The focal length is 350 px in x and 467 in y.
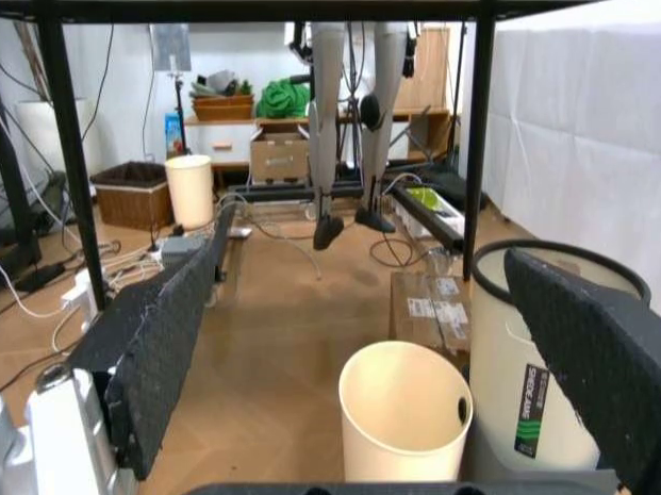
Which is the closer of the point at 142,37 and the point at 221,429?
the point at 221,429

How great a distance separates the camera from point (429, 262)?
1614 mm

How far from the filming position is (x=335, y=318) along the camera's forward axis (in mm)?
1269

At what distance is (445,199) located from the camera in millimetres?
2110

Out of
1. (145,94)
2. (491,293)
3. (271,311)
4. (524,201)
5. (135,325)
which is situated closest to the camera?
(135,325)

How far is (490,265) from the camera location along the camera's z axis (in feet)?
1.99

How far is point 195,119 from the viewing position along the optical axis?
229.3cm

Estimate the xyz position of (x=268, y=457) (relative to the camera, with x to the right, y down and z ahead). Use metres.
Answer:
(-0.147, 0.377, 0.817)

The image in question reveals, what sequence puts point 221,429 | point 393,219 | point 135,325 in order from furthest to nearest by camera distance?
point 393,219, point 221,429, point 135,325

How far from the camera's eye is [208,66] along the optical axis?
243.1 centimetres

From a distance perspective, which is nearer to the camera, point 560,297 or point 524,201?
point 560,297

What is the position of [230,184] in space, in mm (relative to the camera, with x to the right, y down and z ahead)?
(-723, -339, 2489)

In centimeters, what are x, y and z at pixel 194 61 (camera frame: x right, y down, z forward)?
(-95.9, -98.3, 241.3)

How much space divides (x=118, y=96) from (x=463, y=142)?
2428 mm

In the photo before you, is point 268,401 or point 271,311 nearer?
point 268,401

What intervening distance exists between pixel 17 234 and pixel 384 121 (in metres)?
1.68

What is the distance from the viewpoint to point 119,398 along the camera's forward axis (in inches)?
2.69

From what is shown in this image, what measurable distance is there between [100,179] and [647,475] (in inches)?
90.61

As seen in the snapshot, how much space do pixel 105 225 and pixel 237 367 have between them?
4.647ft

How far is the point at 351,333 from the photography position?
47.20 inches

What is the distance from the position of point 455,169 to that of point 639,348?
8.198 feet

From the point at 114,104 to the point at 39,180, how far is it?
0.67 metres

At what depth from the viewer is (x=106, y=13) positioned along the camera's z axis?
2.585 ft
